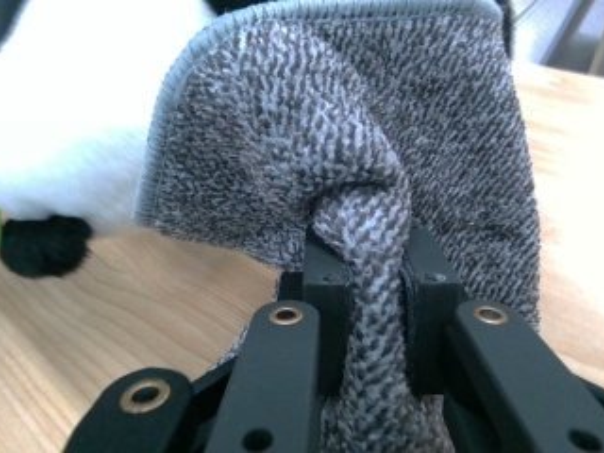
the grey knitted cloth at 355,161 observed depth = 0.08 m
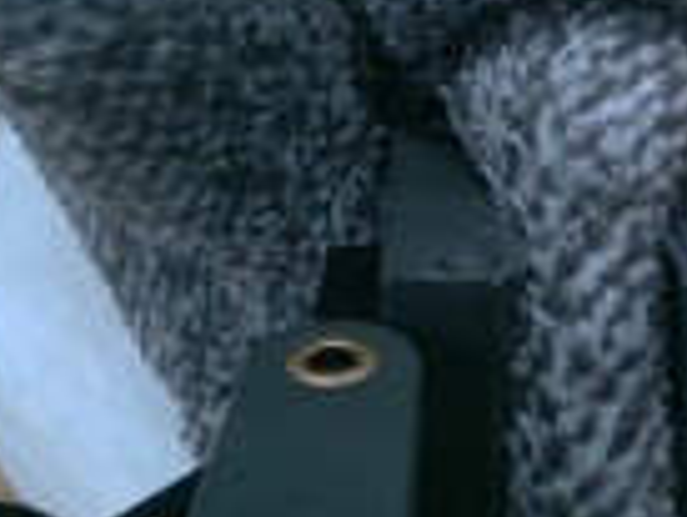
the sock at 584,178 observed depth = 0.08 m
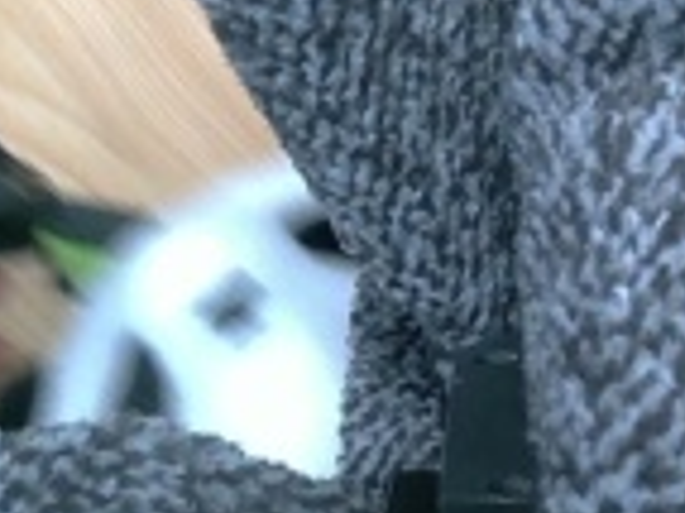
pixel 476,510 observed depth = 0.08 m
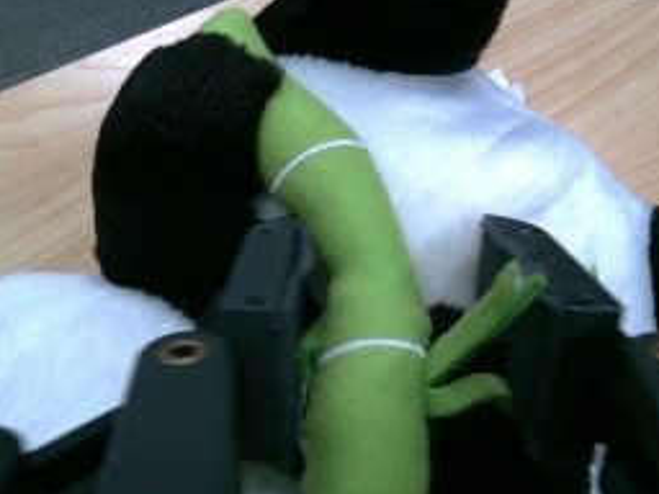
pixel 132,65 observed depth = 0.25 m
